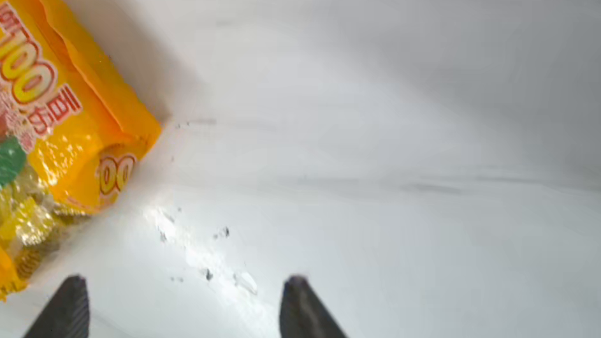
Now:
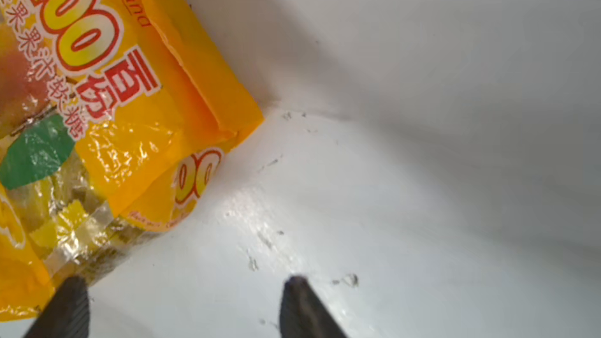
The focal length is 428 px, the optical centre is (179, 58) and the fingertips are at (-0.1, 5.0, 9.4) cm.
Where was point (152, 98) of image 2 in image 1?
[77, 116]
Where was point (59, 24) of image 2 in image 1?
[13, 74]
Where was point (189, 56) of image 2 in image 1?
[104, 88]
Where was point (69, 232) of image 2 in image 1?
[25, 221]
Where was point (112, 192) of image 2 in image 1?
[53, 184]
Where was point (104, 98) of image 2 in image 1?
[46, 120]
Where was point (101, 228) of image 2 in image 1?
[47, 212]
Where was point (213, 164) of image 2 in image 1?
[129, 166]
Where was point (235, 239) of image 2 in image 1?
[148, 220]
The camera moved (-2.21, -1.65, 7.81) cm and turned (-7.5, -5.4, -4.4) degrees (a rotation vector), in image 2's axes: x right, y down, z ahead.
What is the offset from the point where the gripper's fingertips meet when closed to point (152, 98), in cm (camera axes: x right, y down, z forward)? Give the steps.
Match in image 1: (77, 116)
Lens distortion: small
Without the rotation = (77, 116) rotated by (7.5, 5.4, 4.4) degrees = (118, 53)
Parallax in y = 53 - 98 = -45 px
Pixels from centre = 53 - 58 = -5 px
Depth = (focal length * move down - pixels from centre * move ahead) / parallax = (428 * (-1.65) - (-5) * 7.81) / (-45) = (-706.2 - (-39.05)) / (-45) = -667.15 / (-45) = 14.8 cm
Right of the camera = (x - centre x) * depth / focal length = (152 - 179) * 14.8 / 428 = -0.9 cm
Down from the camera = (y - centre y) * depth / focal length = (98 - 58) * 14.8 / 428 = 1.4 cm
Offset = (right, down, depth) - fingertips = (-0.9, 1.4, 14.8) - (-0.1, 5.0, 9.4) = (-0.8, -3.6, 5.4) cm
Between the fingers? no
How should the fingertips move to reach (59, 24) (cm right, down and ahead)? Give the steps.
Match in image 1: (13, 74)
Lens distortion: small, but non-square pixels can throw off triangulation
Depth: about 15.7 cm
Right of the camera = (x - centre x) * depth / focal length = (59 - 179) * 15.7 / 428 = -4.4 cm
Down from the camera = (y - centre y) * depth / focal length = (24 - 58) * 15.7 / 428 = -1.2 cm
Offset = (right, down, depth) - fingertips = (-4.4, -1.2, 15.7) - (-0.1, 5.0, 9.4) = (-4.3, -6.2, 6.3) cm
Between the fingers? no
